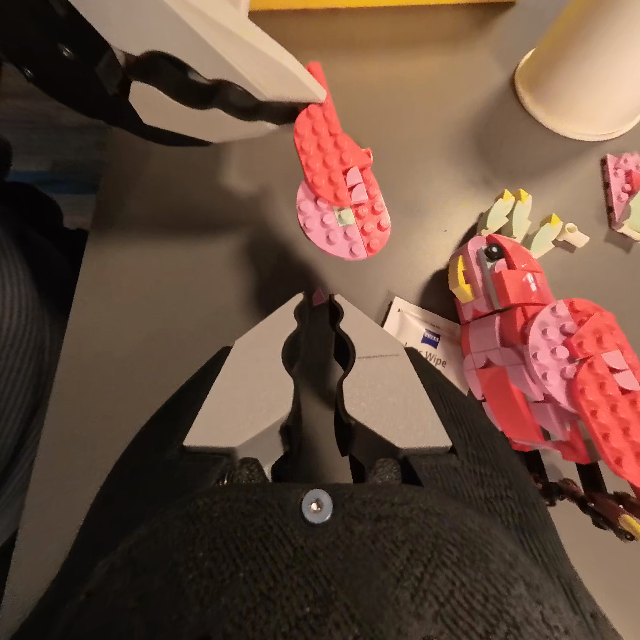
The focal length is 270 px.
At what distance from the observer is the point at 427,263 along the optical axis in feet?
0.53

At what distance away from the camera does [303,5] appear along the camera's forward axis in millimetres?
203

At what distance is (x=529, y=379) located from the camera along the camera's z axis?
109 millimetres

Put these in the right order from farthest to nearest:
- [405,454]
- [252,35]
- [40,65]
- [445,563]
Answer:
[40,65], [252,35], [405,454], [445,563]

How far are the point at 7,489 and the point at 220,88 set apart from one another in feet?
0.89

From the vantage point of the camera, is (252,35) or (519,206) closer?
(252,35)

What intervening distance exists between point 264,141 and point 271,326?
0.473ft

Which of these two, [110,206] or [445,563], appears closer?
[445,563]

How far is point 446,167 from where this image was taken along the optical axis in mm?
178

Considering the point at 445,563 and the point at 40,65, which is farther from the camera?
the point at 40,65

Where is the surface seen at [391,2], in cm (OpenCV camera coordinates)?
(5.4, -24.2, 20.5)

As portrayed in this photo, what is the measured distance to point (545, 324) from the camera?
0.11 metres

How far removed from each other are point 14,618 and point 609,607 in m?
0.27

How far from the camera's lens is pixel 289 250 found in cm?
16.3

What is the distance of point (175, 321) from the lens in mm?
152

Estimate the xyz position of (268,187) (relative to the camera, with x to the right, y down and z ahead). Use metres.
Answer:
(-0.033, -0.085, 0.173)

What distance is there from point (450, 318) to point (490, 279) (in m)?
0.03

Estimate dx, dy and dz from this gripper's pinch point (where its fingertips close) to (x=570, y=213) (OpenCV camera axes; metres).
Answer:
(0.159, -0.054, 0.017)

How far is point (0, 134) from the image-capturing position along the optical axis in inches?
38.97

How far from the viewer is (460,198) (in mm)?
172

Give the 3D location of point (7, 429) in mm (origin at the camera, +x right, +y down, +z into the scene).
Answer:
(-186, 65, 160)

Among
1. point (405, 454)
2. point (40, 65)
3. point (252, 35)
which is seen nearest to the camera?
point (405, 454)

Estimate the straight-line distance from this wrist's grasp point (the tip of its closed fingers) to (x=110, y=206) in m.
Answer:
0.14

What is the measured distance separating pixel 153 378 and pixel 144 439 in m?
0.09

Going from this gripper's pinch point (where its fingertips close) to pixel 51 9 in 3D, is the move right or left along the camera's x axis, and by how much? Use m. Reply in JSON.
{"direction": "left", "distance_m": 0.105}

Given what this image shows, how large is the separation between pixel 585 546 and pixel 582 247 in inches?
6.34

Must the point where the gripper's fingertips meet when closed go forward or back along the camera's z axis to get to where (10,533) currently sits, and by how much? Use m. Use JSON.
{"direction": "forward", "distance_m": 0.042}
